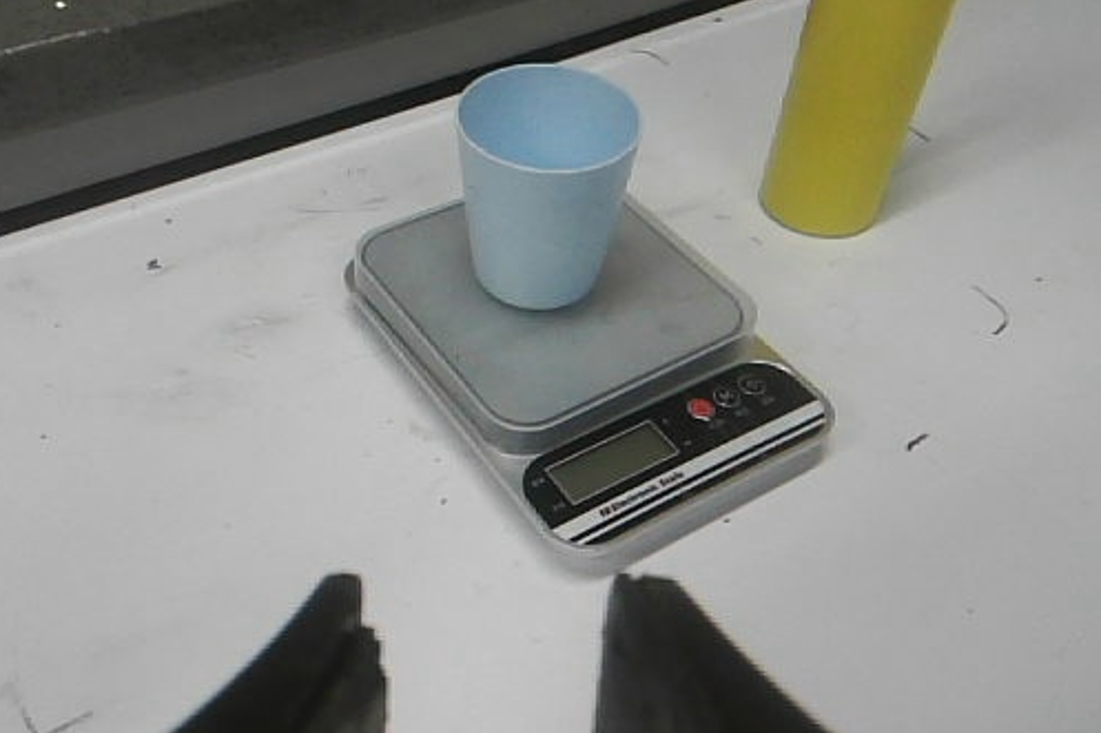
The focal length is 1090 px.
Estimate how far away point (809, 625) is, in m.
0.42
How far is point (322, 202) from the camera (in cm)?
58.0
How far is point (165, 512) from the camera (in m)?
0.44
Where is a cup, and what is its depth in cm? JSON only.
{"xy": [548, 131], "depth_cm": 46.4}
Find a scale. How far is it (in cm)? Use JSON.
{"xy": [630, 413], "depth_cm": 45.7}
